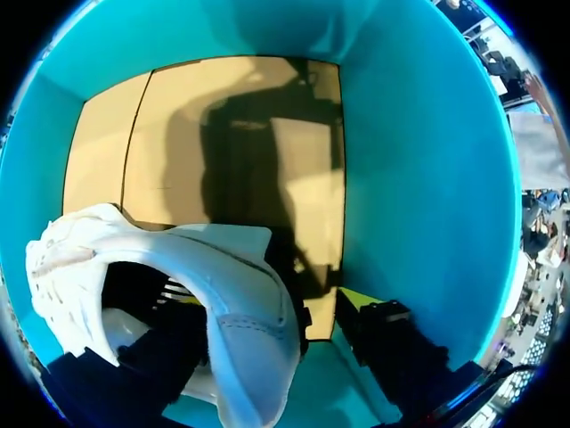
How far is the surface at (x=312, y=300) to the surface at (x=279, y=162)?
roughly 4.7 in
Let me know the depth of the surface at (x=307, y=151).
roughly 5.8 in
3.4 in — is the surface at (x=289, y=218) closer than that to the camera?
no
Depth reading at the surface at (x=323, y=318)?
roughly 6.1 in
